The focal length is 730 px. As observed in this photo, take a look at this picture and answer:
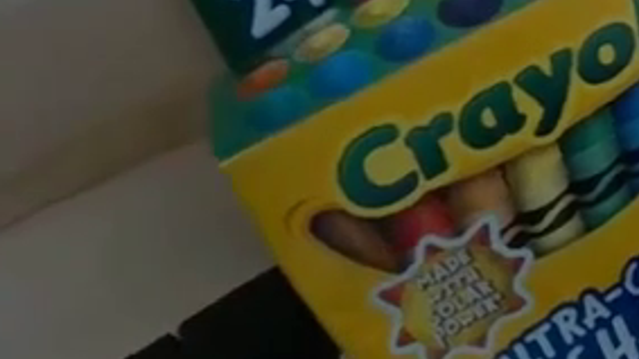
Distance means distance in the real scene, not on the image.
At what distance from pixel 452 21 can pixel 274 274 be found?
38 mm

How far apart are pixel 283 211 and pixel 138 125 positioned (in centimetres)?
3.2

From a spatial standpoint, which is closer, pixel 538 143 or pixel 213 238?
pixel 538 143

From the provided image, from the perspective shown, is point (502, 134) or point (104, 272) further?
point (104, 272)

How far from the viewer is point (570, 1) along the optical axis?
2.95 inches

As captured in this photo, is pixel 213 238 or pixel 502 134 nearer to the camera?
pixel 502 134

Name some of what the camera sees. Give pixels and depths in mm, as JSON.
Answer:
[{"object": "green-and-yellow crayon box", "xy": [515, 170], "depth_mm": 82}]

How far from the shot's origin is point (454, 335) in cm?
9.0

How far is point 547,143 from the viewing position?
81mm

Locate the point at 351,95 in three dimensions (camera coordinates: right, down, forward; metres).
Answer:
(0.004, -0.009, 0.077)

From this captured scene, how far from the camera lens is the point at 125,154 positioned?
104 millimetres

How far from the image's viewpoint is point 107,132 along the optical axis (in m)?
0.103

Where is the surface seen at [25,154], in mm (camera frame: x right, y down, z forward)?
(-37, -3, 103)

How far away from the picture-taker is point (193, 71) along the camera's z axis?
101 millimetres

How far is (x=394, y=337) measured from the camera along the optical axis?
89 millimetres

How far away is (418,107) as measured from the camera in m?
0.078

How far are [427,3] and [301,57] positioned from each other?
1.6 cm

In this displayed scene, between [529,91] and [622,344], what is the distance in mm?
39
